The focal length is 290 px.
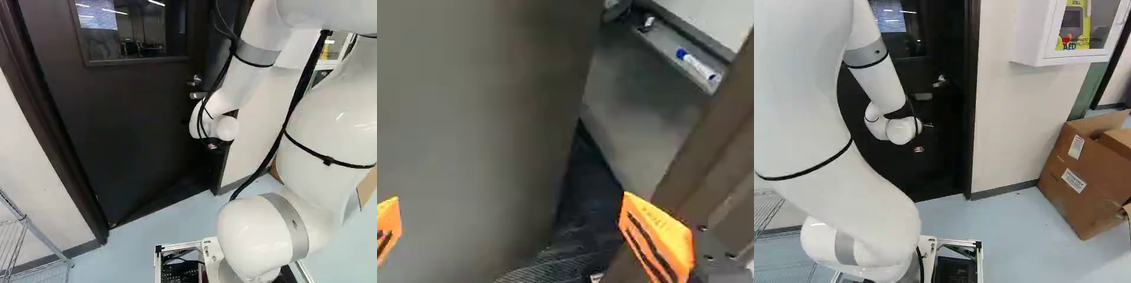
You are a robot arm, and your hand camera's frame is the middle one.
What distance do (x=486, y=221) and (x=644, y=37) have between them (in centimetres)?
66.7

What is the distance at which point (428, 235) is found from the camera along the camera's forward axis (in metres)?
0.553

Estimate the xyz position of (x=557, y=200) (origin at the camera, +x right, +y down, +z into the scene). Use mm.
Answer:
(-30, 174, 859)

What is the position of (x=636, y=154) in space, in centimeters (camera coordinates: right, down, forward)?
(25.6, 5.0, 116.2)

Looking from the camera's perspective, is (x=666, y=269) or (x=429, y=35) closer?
(x=666, y=269)

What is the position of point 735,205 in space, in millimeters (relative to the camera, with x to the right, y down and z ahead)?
(175, 68, 346)

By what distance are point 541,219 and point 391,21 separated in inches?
27.67

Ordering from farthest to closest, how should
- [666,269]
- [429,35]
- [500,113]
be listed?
[500,113], [429,35], [666,269]

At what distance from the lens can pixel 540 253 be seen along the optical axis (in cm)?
104.3

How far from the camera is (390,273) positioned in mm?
550

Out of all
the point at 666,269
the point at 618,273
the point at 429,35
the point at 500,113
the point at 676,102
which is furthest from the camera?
the point at 676,102

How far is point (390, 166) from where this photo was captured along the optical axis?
1.268 ft

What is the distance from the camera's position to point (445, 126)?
40.9 centimetres

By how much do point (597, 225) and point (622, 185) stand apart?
0.702ft

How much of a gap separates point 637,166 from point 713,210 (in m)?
0.807

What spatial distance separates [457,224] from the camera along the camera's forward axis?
1.950ft

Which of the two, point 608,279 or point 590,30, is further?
point 608,279

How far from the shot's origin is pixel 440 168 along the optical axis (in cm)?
45.8

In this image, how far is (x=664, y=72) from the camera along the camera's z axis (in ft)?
3.179

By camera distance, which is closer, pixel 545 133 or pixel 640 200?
pixel 640 200

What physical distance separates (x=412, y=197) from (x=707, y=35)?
73.3cm

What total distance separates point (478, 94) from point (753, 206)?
355 mm

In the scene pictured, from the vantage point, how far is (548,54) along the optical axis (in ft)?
1.527
